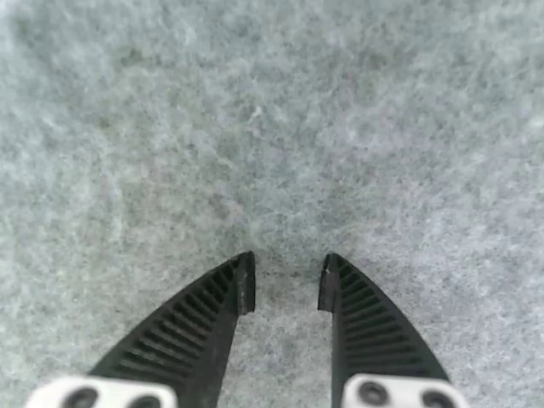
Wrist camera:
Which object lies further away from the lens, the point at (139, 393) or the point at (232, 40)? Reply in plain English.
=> The point at (232, 40) is further away.
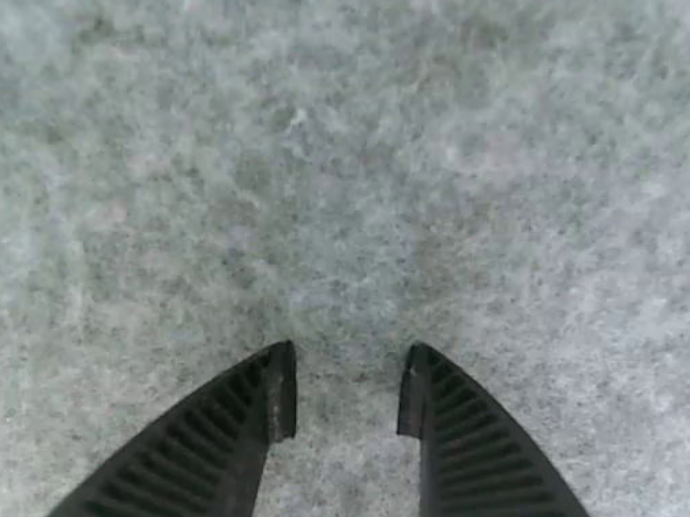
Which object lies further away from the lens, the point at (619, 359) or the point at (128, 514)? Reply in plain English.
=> The point at (619, 359) is further away.
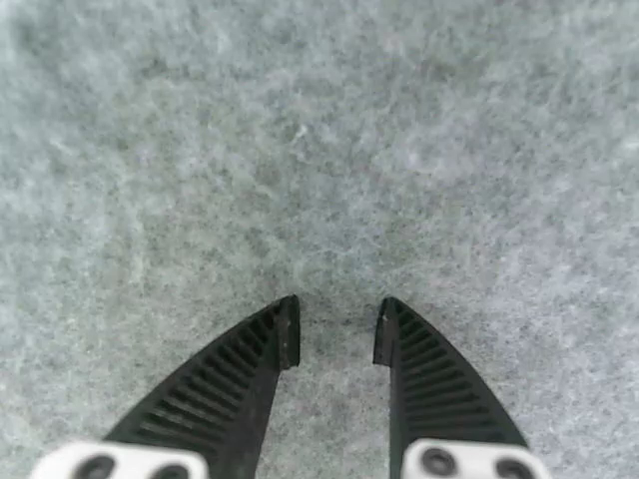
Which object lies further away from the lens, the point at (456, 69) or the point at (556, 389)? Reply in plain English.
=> The point at (556, 389) is further away.
